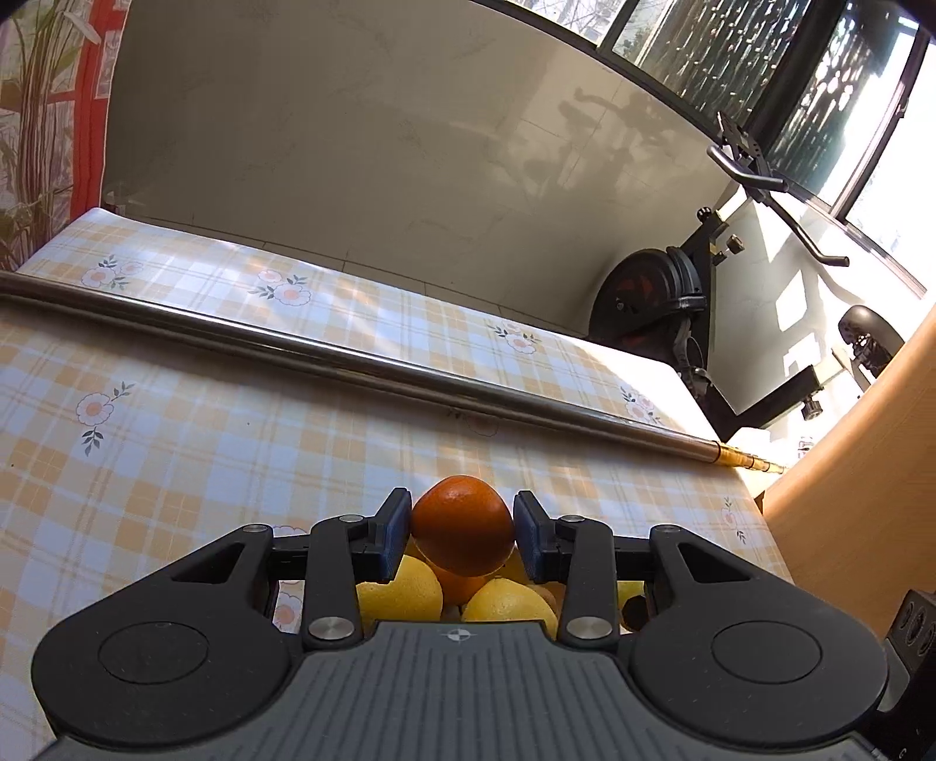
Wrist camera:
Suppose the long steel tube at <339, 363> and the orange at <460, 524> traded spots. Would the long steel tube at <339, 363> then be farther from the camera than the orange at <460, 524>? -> No
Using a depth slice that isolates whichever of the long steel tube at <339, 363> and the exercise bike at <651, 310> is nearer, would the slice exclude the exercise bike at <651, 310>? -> Yes
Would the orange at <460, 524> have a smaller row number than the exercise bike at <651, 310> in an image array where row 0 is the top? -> No
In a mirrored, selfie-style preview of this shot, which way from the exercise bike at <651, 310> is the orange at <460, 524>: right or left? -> Right
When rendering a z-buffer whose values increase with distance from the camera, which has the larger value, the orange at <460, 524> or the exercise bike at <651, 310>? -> The exercise bike
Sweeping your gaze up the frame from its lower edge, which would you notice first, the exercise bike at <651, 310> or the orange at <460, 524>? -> The orange
